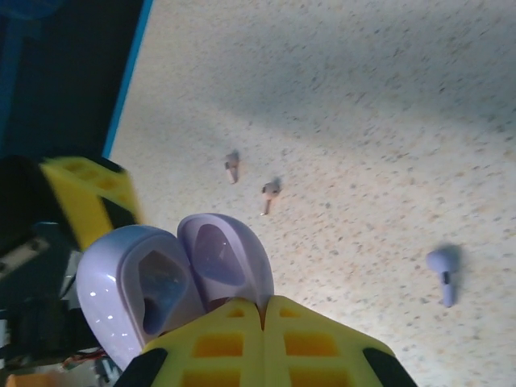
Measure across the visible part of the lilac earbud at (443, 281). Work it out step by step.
Actual size: about 3.4 cm
Endpoints: (443, 247), (443, 303)
Size in pixels = 303 - 247 = 56 px
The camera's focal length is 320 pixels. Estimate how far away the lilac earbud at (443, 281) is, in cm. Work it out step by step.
Depth = focal length * actual size / size in pixels = 320 * 3.4 / 56 = 19.4 cm
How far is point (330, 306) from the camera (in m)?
0.246
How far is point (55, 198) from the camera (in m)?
0.169
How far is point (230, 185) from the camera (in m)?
0.353
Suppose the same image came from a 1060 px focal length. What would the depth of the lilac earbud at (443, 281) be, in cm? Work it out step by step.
Depth = focal length * actual size / size in pixels = 1060 * 3.4 / 56 = 64.4 cm
